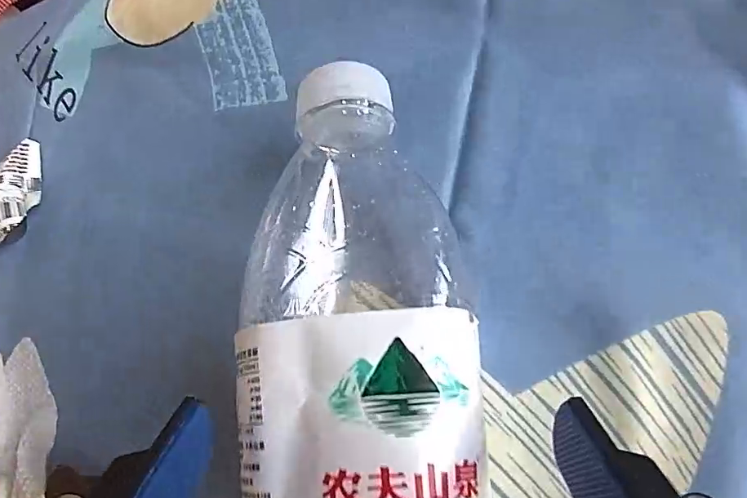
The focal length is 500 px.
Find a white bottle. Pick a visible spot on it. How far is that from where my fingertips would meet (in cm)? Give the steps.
Where the fingertips would meet: at (386, 413), depth ≈ 12.9 cm
White bottle: at (367, 497), depth ≈ 9.8 cm
Forward = object depth − fingertip depth = 9.8 − 12.9 = -3.1 cm
Right of the fingertips ≈ -0.4 cm
Down from the fingertips ≈ 1.0 cm
Distance = √(forward² + right² + down²) = √((-3.1)² + (-0.4)² + 1.0²) = 3.3 cm
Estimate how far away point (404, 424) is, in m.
0.102
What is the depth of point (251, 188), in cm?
19.0
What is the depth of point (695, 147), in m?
0.146
